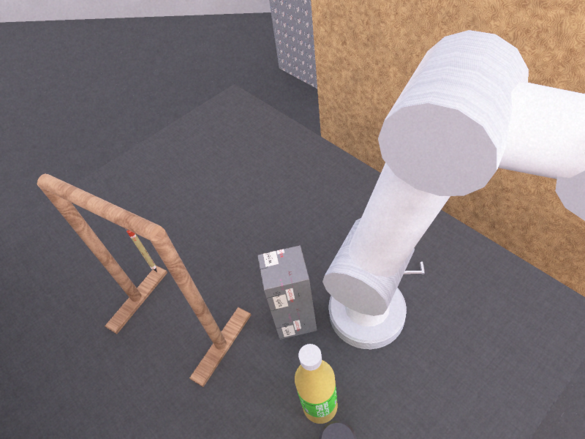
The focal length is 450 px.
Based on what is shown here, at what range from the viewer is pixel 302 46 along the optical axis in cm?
263.0

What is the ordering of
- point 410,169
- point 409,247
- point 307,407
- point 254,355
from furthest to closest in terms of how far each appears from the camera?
point 254,355, point 307,407, point 409,247, point 410,169

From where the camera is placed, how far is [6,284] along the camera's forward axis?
1010 mm

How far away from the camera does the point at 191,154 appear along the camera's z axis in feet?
3.967

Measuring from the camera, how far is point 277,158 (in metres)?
1.166

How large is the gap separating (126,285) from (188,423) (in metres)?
0.285

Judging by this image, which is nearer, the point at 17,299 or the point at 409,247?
the point at 409,247

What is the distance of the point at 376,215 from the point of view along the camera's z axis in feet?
1.867

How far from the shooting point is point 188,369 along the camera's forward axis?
33.25 inches

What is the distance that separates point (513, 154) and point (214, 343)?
2.000ft

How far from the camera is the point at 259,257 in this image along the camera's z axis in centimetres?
74.6

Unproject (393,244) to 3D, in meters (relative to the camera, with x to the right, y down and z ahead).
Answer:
(0.131, 0.032, 0.587)

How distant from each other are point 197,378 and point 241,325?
0.125 meters

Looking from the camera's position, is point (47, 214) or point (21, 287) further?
point (47, 214)

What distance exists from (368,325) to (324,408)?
182 mm

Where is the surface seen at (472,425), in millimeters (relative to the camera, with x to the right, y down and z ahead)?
(294, 336, 735)

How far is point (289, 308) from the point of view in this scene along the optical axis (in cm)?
77.3
